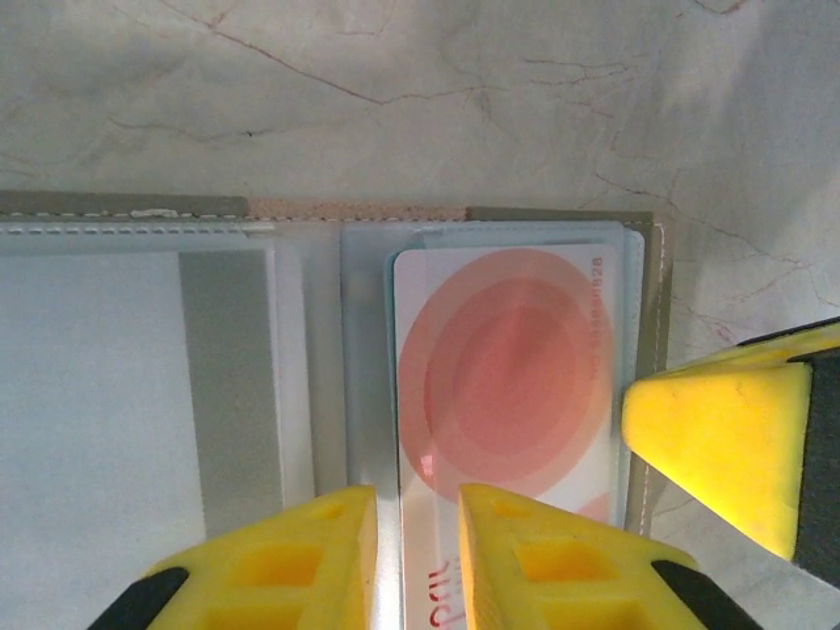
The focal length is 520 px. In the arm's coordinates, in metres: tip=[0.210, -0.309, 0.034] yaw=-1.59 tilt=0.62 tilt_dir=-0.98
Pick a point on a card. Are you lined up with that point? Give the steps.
Card: at (505, 348)
Going straight down, the gripper lands at: (402, 499)
Error right in the picture ~ 0.022 m
Error up in the picture ~ 0.027 m
Picture right, in the arm's axes = (cos(yaw), sin(yaw)) = (cos(-1.59), sin(-1.59)) = (-0.019, -1.000)
Picture up, in the arm's axes = (-sin(yaw), cos(yaw)) = (1.000, -0.019)
Move = error right * picture right + error up * picture up = 0.022 * (-0.019, -1.000) + 0.027 * (1.000, -0.019) = (0.027, -0.023) m
New position = tip + move = (0.210, -0.309) + (0.027, -0.023) = (0.237, -0.332) m
Distance to move = sqrt(0.027**2 + (-0.023)**2) = 0.035 m
Lined up (within 0.02 m)? 0.035 >= 0.02, so no
